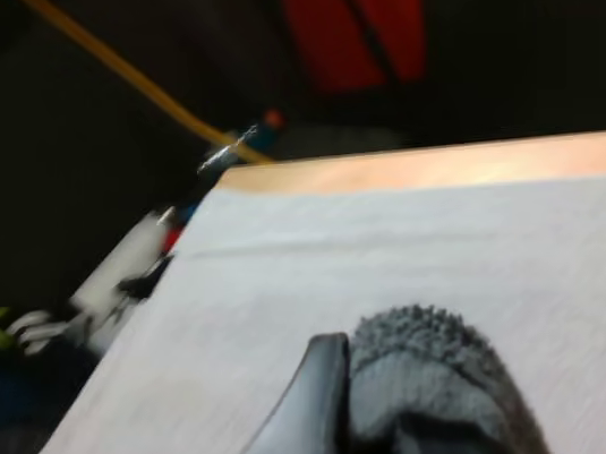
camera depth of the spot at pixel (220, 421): 64.8cm
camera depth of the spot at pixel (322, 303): 68.7cm
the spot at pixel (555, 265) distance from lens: 57.4cm
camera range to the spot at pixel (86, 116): 123.1cm
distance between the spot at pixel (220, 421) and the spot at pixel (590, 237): 37.0cm
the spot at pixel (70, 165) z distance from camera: 122.1cm
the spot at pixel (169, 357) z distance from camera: 74.9cm
